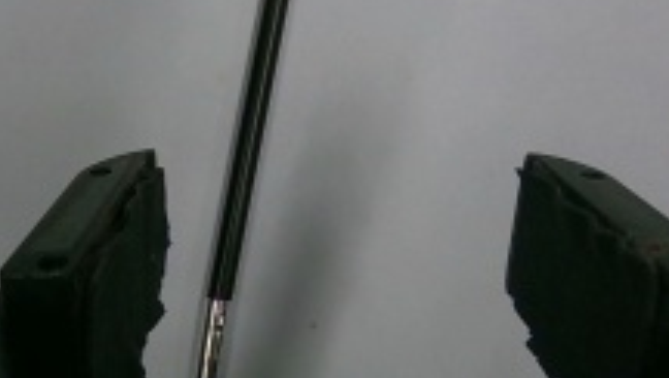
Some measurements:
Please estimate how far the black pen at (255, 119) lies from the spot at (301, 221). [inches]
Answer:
1.0 in
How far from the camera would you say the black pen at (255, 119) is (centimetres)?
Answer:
15.6 cm
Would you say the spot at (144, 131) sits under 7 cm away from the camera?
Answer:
no
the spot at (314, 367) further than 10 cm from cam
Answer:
yes
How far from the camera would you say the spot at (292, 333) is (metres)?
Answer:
0.158 m
